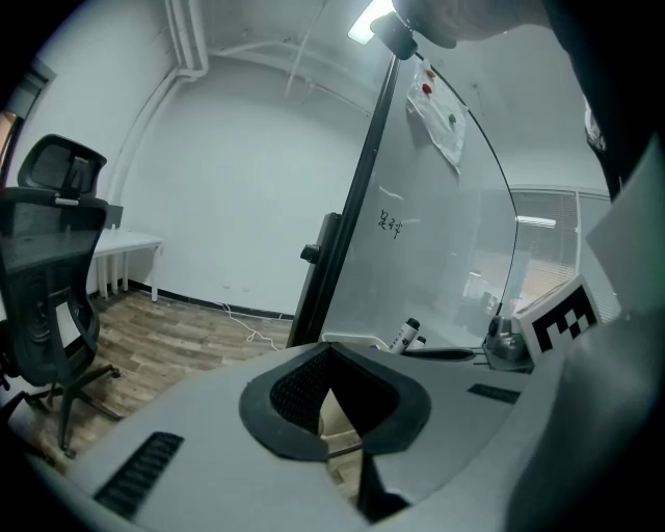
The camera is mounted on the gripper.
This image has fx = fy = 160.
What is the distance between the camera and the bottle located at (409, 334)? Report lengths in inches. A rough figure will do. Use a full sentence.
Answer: The scene depth at the bottle located at (409, 334) is 6 inches.
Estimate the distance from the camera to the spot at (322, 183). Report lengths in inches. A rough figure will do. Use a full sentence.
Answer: The spot at (322, 183) is at a depth of 72 inches.
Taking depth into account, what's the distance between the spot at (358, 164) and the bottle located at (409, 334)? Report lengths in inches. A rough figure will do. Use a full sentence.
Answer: The actual distance between the spot at (358, 164) and the bottle located at (409, 334) is close to 9 inches.
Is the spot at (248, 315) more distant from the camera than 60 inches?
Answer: Yes.
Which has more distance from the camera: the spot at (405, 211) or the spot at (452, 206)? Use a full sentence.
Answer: Ranking the spot at (452, 206) and the spot at (405, 211) by depth, the farther comes out as the spot at (452, 206).
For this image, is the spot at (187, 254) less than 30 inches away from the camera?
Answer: No.
